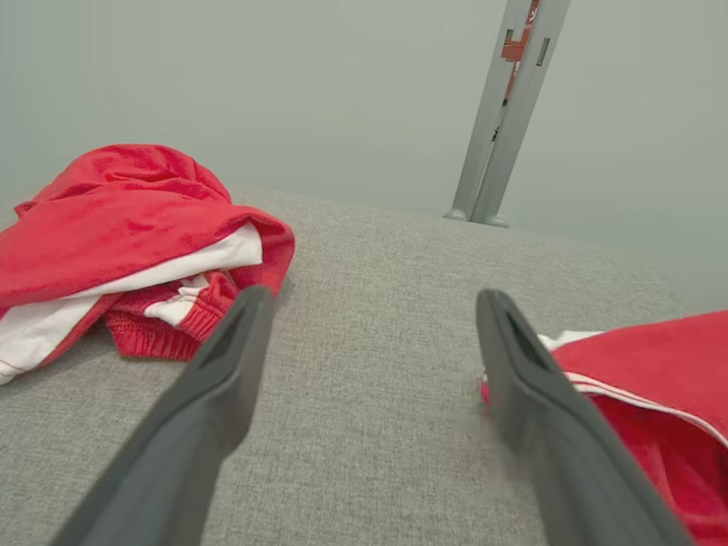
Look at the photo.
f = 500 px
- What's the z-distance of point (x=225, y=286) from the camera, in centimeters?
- Around 24.3 centimeters.
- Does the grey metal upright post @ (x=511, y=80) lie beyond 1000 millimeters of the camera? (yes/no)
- no
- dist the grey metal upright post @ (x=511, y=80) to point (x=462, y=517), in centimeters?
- They're about 61.8 centimeters apart.
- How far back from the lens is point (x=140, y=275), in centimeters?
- Maybe 22.6 centimeters.
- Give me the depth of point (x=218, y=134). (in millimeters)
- Point (x=218, y=134) sits about 715 millimeters away.
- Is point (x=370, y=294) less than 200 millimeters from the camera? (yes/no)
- no
